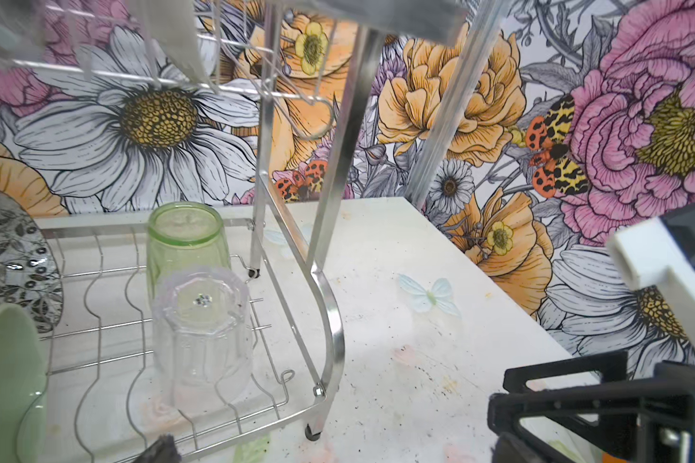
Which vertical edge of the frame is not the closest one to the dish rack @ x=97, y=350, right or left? Right.
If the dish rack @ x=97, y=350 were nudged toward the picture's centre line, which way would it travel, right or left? Right.
